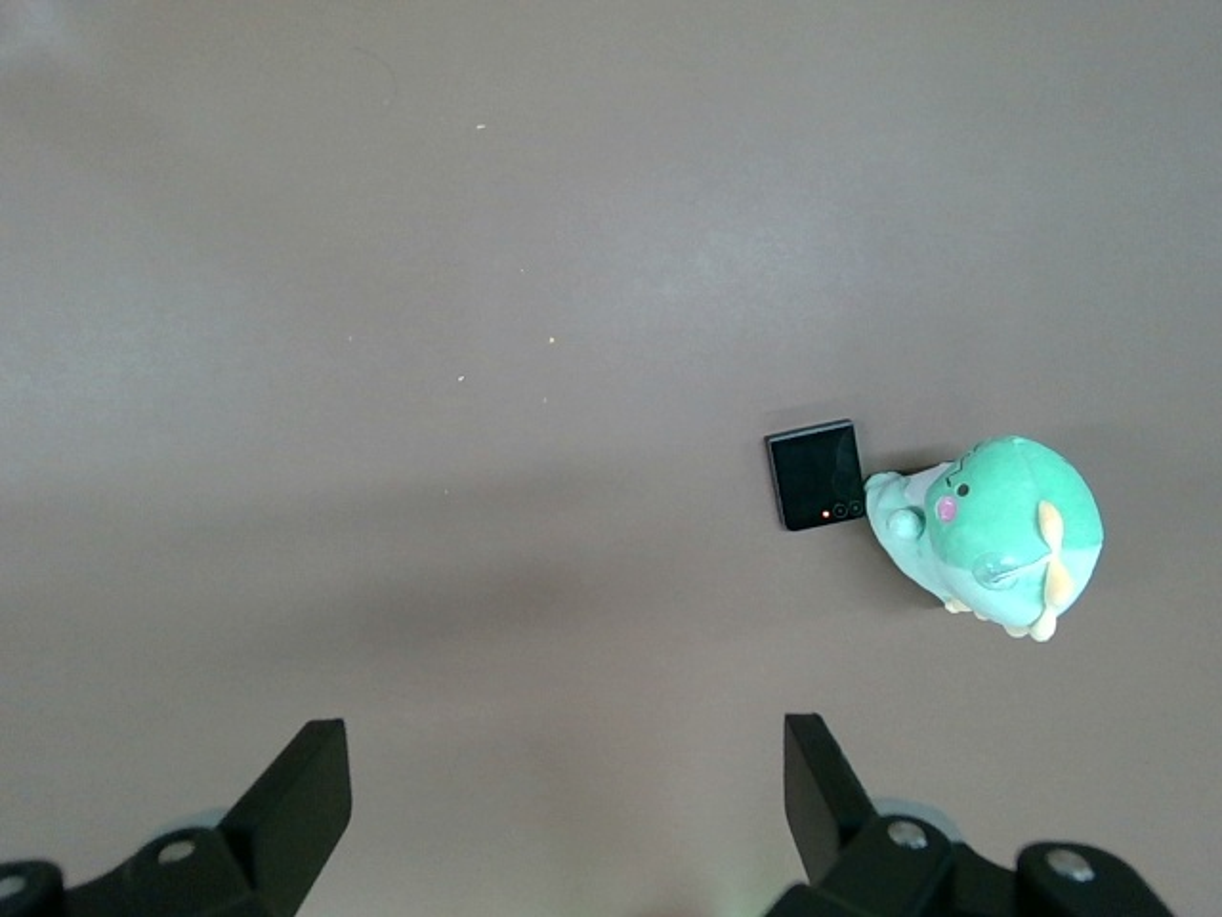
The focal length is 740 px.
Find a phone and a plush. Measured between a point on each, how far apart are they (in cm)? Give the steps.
Phone: at (816, 474), depth ≈ 61.6 cm
Plush: at (991, 526), depth ≈ 45.7 cm
Offset across the image ≈ 7.3 cm
Depth offset = 61.6 − 45.7 = 15.9 cm
Straight-line distance = √(offset across the image² + depth offset²) = √(7.3² + 15.9²) = 17.5 cm
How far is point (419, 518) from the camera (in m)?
0.64
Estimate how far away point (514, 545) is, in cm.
63.8
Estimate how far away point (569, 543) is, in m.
0.64
